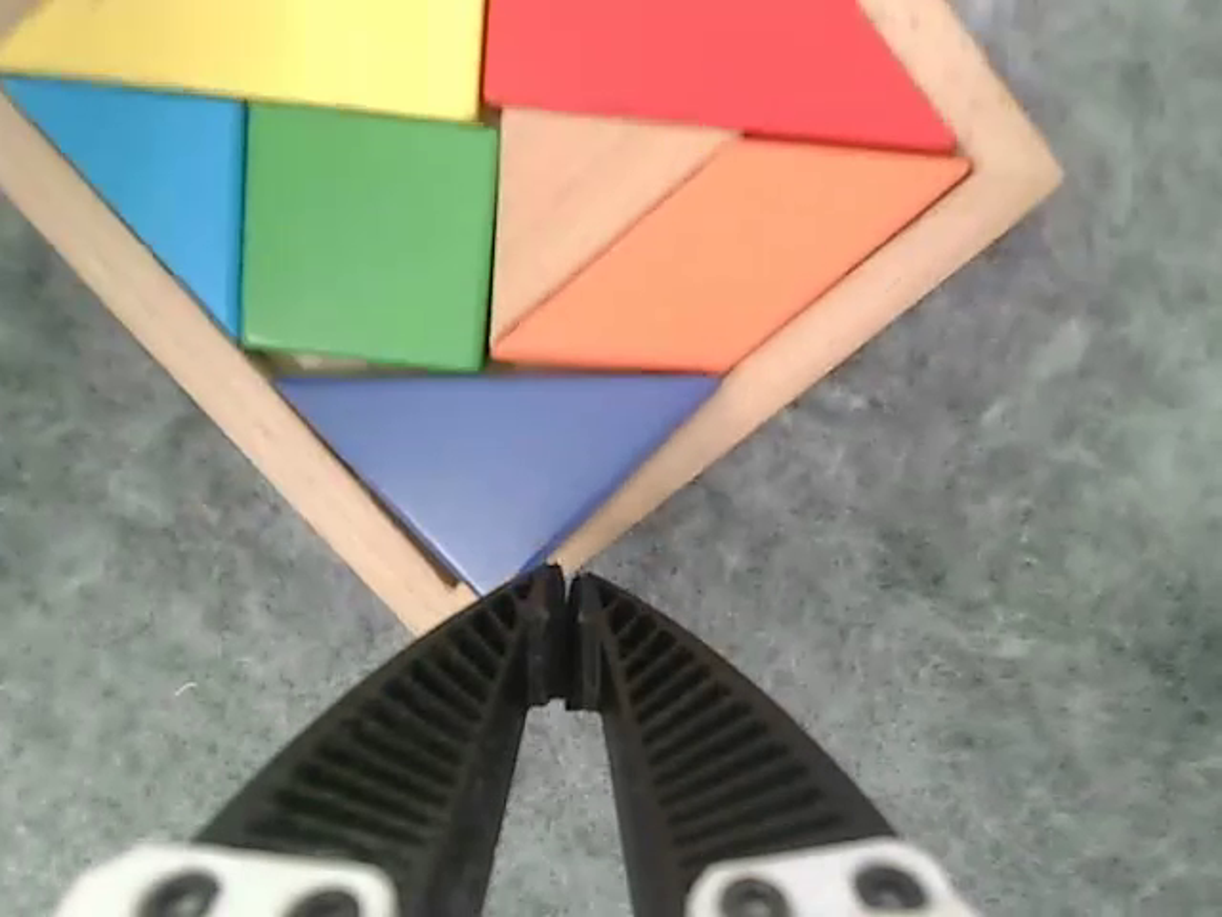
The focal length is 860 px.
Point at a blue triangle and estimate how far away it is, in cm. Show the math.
Location: (159, 153)
Opposite edges: (114, 211), (231, 101)
Size in pixels = √((231 − 114)² + (211 − 101)²) = 161 px
Actual size ≈ 2.4 cm
Depth = focal length × actual size ÷ size in pixels = 860 × 2.4 ÷ 161 = 12.8 cm
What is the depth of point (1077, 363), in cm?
14.1
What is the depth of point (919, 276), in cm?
13.1
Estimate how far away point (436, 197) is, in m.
0.128
